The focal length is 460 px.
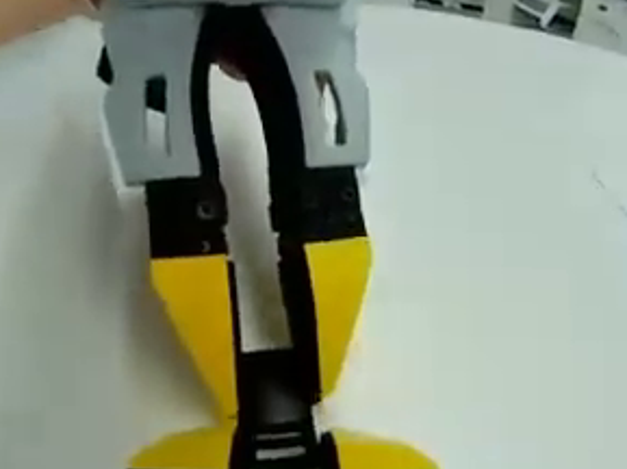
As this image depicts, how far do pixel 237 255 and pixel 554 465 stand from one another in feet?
0.44

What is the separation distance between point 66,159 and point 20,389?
134mm

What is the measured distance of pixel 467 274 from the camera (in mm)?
177

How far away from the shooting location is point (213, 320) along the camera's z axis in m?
0.12

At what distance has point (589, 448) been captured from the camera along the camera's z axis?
0.12 metres

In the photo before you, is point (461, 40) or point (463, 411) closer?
point (463, 411)

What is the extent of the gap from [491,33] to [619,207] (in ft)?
1.24

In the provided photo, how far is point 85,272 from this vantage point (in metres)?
0.16

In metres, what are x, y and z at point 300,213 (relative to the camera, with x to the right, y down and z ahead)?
(-0.004, -0.006, 0.129)

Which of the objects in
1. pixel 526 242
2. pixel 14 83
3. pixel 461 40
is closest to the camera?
pixel 526 242

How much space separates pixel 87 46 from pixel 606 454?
444 millimetres

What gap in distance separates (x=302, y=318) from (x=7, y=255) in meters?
0.12

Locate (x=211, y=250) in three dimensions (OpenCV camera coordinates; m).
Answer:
(-0.027, 0.004, 0.120)

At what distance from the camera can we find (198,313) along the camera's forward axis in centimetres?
11.8

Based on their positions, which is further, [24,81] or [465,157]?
[24,81]

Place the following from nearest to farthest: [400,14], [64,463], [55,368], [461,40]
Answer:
[64,463], [55,368], [461,40], [400,14]

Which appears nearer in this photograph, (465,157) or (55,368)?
(55,368)

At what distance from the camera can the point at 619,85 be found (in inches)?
18.08

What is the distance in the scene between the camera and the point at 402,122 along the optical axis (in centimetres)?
27.3

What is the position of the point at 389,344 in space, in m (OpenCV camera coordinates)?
(0.025, 0.036, 0.148)

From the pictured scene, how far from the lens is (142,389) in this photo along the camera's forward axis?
0.407 feet

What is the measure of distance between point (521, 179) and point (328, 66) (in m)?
0.16

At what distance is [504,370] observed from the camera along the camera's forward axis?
0.470ft
